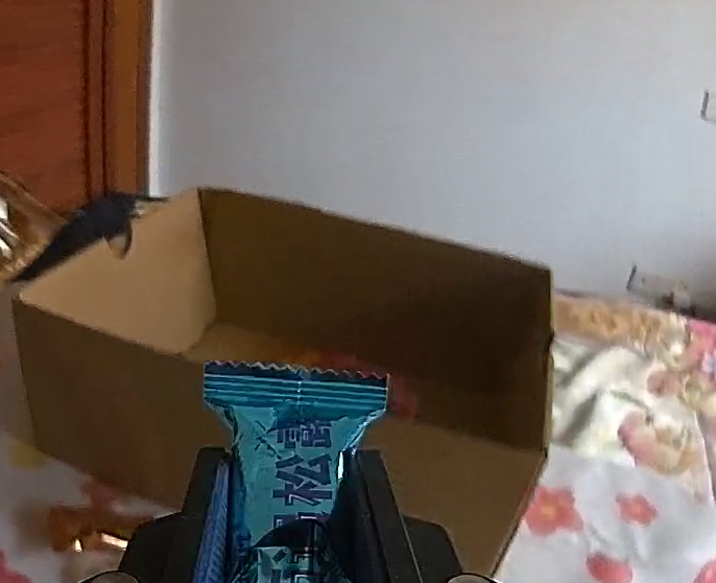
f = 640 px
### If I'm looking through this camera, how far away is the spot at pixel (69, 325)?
About 31.8 centimetres.

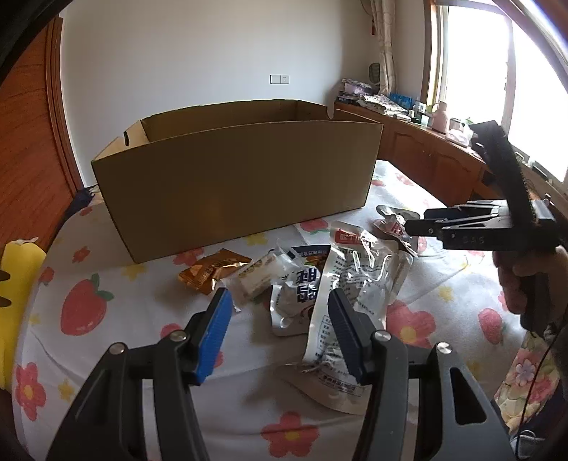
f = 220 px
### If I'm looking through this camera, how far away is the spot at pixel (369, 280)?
About 16.4 centimetres.

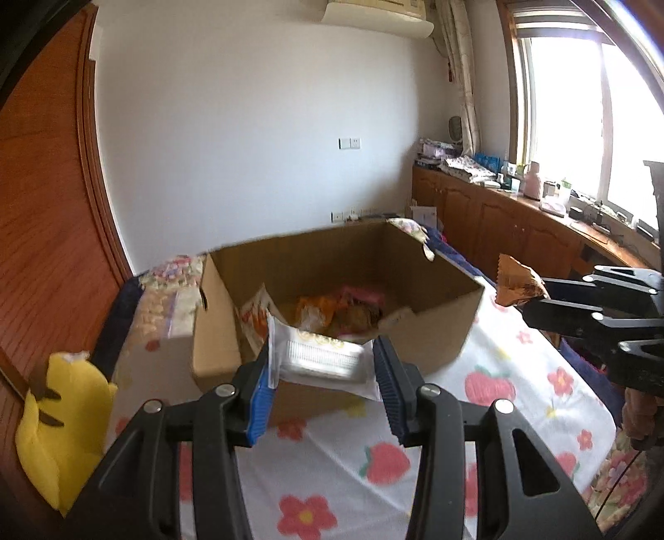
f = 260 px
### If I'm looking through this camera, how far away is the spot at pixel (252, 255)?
About 37.3 centimetres.

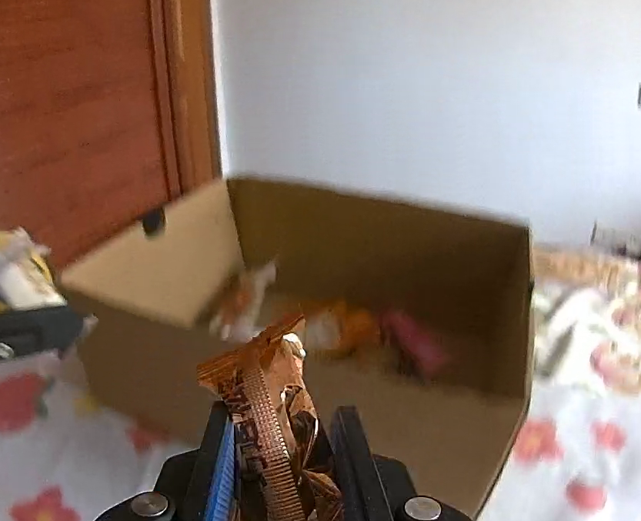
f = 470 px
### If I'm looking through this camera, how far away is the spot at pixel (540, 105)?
About 161.9 centimetres.

